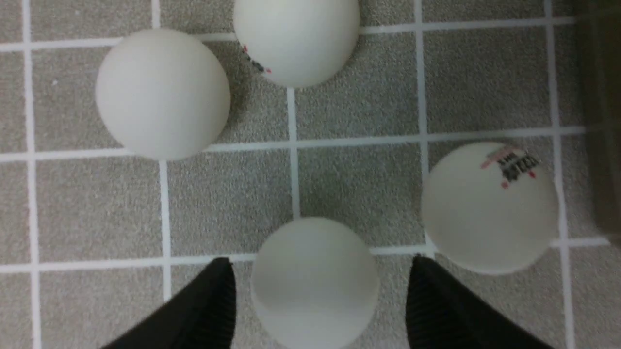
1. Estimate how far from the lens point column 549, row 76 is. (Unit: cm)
16.0
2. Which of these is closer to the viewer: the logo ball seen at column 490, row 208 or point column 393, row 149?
logo ball seen at column 490, row 208
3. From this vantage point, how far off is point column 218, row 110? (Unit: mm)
137
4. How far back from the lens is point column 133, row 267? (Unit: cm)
15.8
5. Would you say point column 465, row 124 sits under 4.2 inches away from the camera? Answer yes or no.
No
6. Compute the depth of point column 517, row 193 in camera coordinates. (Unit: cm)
12.0
